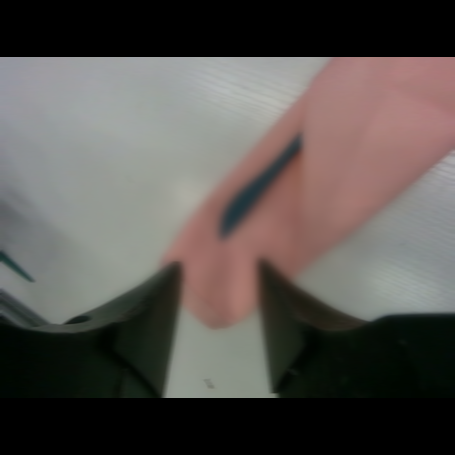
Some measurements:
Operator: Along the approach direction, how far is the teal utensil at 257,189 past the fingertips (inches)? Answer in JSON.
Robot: {"value_in": 2.5}
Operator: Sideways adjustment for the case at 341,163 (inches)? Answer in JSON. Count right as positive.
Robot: {"right_in": 2.8}
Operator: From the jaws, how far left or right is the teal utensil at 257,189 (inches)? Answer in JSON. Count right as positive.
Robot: {"right_in": 1.0}
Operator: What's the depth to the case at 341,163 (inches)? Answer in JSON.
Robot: {"value_in": 6.5}
